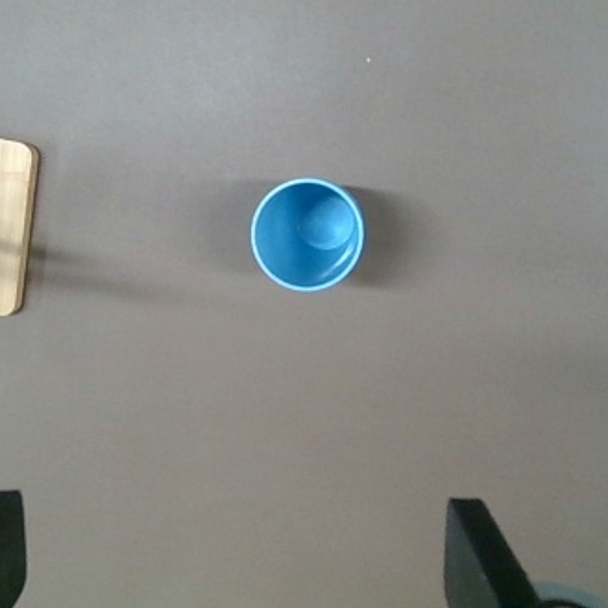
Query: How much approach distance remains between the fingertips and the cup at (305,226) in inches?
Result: 17.5
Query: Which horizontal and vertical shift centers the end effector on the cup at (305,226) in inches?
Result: 1.2 right, then 2.3 up
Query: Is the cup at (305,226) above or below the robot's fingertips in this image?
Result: above
